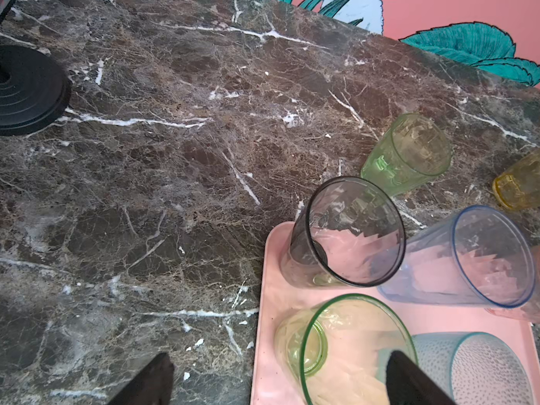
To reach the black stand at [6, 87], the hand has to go left.
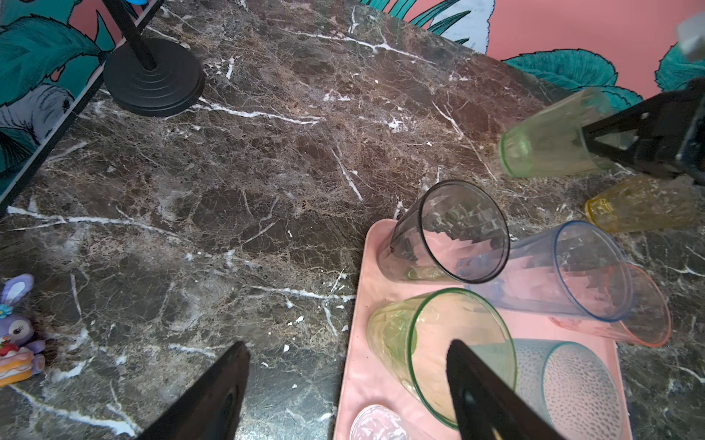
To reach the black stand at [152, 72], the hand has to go left.
